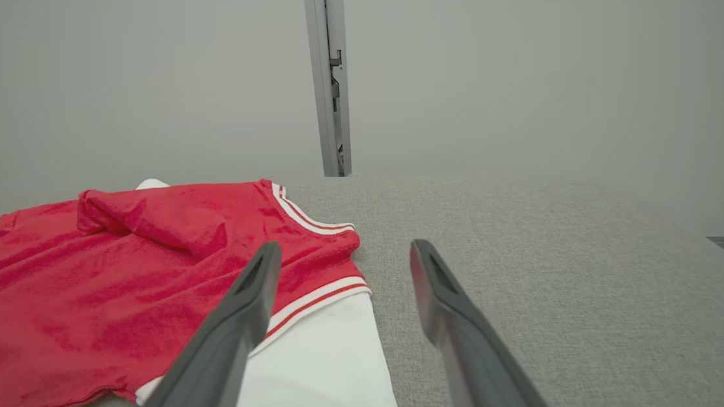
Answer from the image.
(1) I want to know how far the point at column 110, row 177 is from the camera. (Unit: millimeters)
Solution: 753 millimeters
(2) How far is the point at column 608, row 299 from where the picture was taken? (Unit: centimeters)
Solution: 24.4 centimeters
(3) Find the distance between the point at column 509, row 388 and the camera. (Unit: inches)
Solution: 2.4 inches
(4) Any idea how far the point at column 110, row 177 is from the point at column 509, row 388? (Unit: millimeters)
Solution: 958 millimeters
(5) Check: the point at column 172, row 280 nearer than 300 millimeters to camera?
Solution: Yes
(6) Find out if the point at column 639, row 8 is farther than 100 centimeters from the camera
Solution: No
